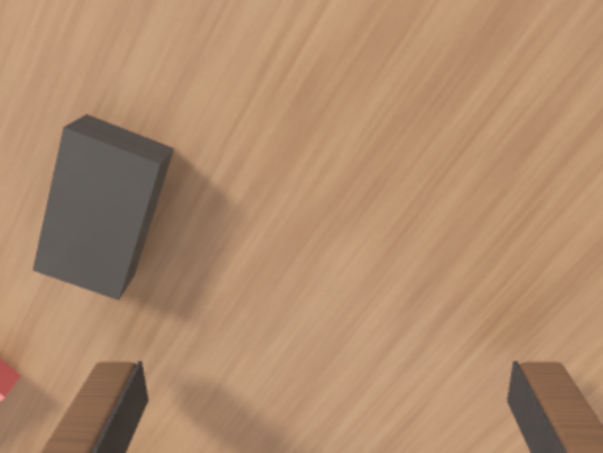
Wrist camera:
Depth reading at the block at pixel (100, 205)? -> 12.1 cm
How far is point (11, 230) from where the picture was taken? -> 13.8 cm
Is point (396, 108) nearer to the camera than point (421, 372), or the other way round? -> Point (396, 108)
Who is nearer to the camera, point (241, 302) or point (185, 121)? -> Point (185, 121)
Estimate the camera's range to point (235, 111). -> 12.3 cm
Can you measure point (11, 230) to point (235, 111)? -> 6.7 cm
the depth at point (149, 96)? -> 12.2 cm
Using depth, how far is the block at pixel (100, 205) from point (241, 302)? -> 4.5 cm
